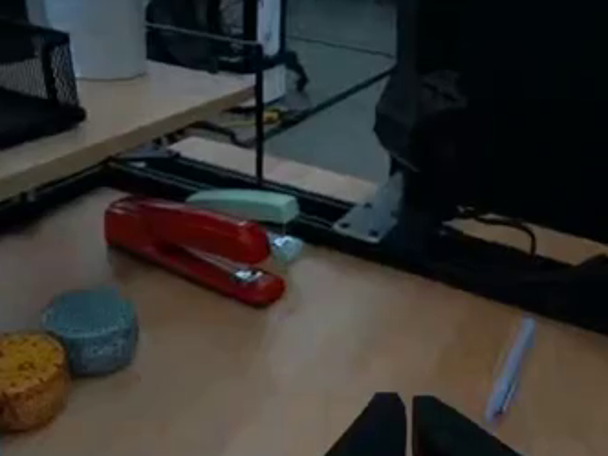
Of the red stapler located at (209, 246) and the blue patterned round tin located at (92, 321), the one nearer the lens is the blue patterned round tin.
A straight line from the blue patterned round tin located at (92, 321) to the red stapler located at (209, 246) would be 5 inches long.
